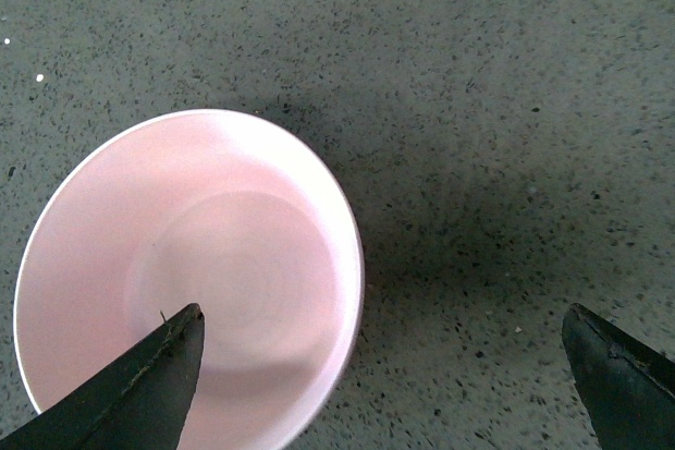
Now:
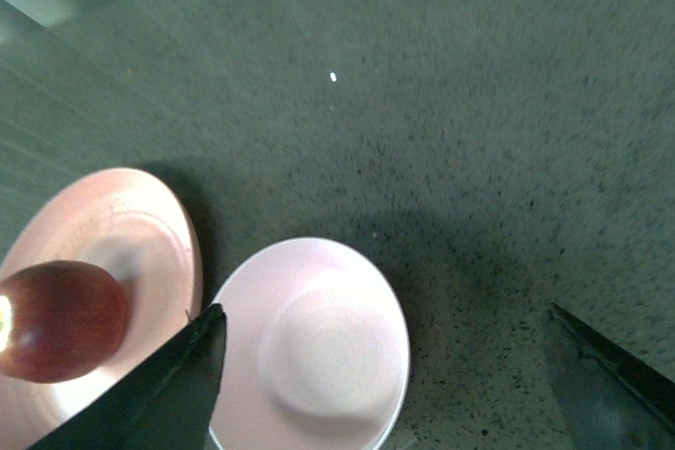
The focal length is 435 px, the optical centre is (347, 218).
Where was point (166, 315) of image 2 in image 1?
out of view
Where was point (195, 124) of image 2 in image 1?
out of view
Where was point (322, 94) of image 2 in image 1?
out of view
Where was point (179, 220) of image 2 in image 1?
out of view
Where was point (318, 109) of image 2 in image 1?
out of view
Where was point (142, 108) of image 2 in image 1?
out of view
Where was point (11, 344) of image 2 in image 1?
out of view
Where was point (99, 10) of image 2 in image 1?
out of view
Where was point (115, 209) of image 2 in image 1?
out of view
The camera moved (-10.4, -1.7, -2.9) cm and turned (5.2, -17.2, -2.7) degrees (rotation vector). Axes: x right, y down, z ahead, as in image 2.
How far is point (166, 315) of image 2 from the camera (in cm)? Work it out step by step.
In image 1: out of view, so can't triangulate
Depth by eye ≈ 31.9 cm
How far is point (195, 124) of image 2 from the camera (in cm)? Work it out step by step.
In image 1: out of view, so can't triangulate
Depth by eye ≈ 39.7 cm
